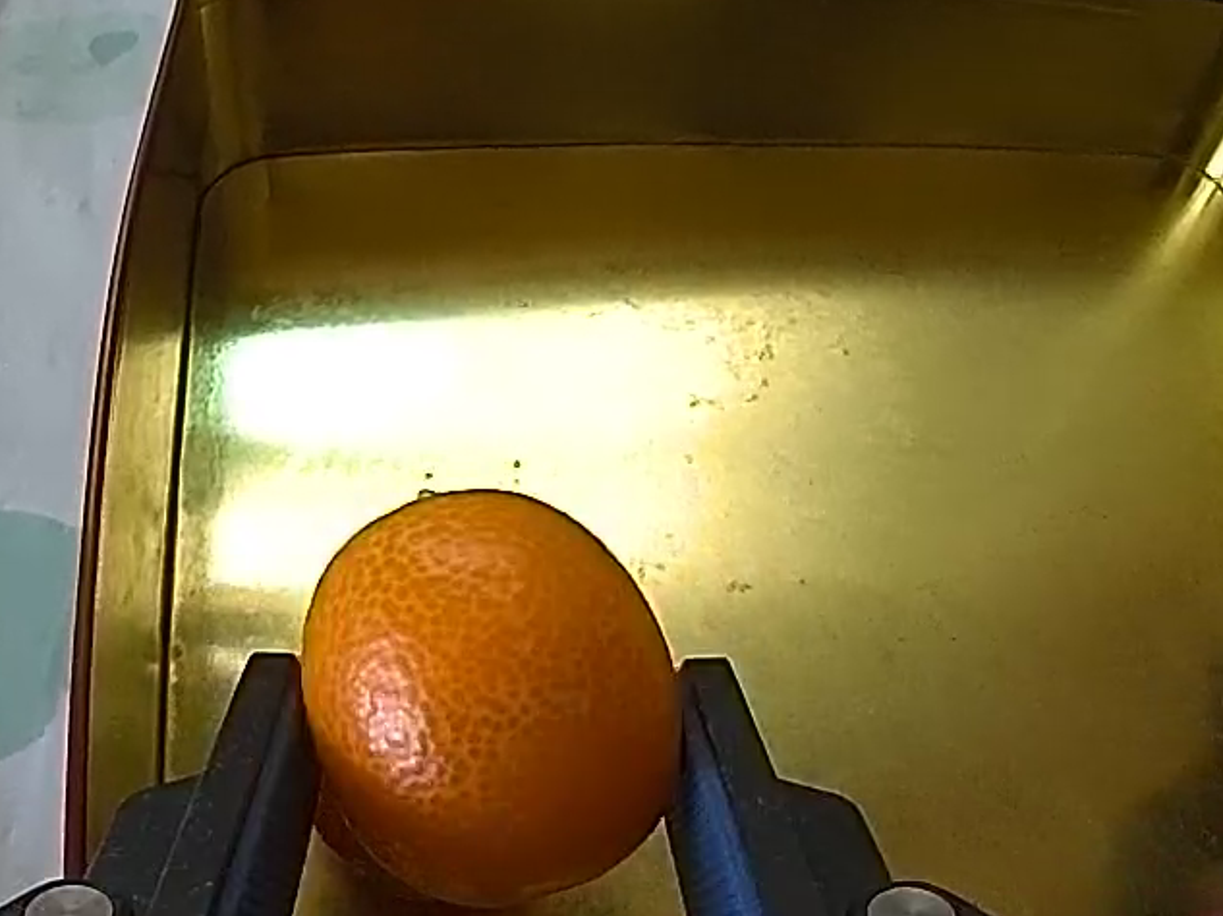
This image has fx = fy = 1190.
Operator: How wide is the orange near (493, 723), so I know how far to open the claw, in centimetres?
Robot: 3.3
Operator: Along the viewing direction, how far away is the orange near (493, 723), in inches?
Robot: 3.8
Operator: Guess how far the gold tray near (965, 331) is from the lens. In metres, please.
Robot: 0.215
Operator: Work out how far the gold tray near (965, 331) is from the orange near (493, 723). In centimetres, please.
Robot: 15.3
